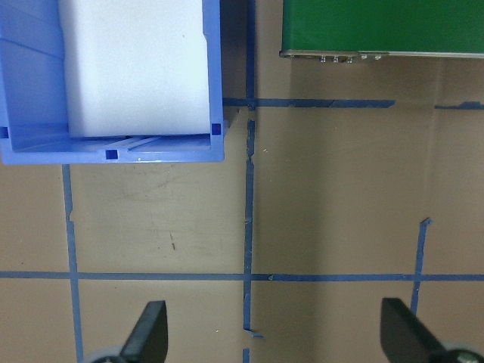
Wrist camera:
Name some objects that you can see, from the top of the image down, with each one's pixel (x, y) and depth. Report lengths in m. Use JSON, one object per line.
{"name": "green box", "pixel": [345, 29], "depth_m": 0.368}
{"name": "white foam sheet", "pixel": [133, 67], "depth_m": 0.409}
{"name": "blue plastic bin", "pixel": [34, 118], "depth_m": 0.352}

